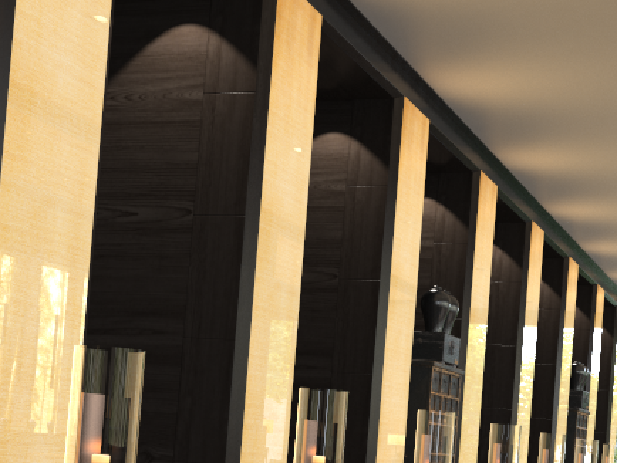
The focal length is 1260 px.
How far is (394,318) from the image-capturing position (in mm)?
11399

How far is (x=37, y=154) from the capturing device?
6079mm

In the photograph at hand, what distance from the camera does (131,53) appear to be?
9011mm

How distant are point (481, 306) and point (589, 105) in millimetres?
3064

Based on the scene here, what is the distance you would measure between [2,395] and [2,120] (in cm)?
127

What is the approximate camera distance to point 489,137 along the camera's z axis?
1362 centimetres

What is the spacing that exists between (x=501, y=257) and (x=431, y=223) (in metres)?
2.93

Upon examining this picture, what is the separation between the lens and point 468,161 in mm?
13759

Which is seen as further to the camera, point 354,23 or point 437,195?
point 437,195

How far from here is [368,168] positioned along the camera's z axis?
1140 centimetres

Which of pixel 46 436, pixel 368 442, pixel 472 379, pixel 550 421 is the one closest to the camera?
pixel 46 436

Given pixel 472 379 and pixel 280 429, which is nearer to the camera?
pixel 280 429

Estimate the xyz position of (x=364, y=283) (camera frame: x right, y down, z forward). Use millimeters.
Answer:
(495, 464, 11213)

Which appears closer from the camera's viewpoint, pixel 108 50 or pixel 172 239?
pixel 108 50

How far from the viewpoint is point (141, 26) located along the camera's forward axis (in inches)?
355

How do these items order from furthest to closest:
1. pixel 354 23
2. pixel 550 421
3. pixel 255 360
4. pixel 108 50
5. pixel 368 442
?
pixel 550 421
pixel 368 442
pixel 354 23
pixel 255 360
pixel 108 50

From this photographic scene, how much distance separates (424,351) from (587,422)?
9.66 metres

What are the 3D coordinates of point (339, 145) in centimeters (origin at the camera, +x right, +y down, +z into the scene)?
(27, -76, 1154)

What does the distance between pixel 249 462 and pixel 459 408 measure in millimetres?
5721

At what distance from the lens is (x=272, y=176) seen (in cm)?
875

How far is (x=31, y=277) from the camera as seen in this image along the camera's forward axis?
237 inches

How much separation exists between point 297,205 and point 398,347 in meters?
2.81

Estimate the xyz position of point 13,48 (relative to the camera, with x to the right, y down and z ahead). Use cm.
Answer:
(-136, -83, 591)
